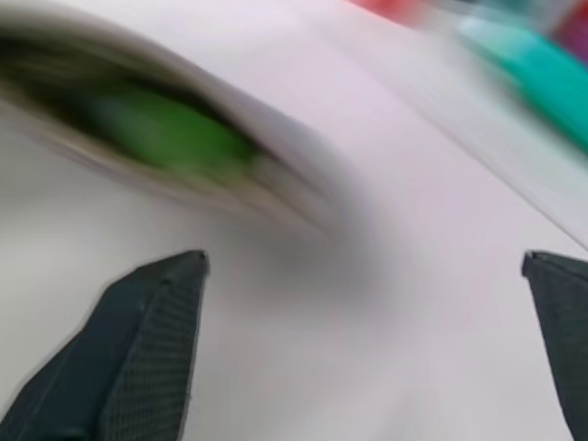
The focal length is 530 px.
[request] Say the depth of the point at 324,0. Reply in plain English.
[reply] The distance from the camera to the point at 324,0 is 36.0cm.
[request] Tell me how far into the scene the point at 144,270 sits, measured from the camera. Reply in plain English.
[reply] The z-distance from the camera to the point at 144,270 is 8.9cm.
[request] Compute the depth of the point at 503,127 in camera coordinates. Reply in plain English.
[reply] The depth at the point at 503,127 is 30.7cm.
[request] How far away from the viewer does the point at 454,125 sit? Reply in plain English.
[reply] In this image, the depth of the point at 454,125 is roughly 30.2cm.
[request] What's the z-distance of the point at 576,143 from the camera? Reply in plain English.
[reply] The distance between the lens and the point at 576,143 is 30.4cm.
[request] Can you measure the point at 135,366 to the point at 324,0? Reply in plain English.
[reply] Taking depth into account, the point at 135,366 and the point at 324,0 are 34.2cm apart.
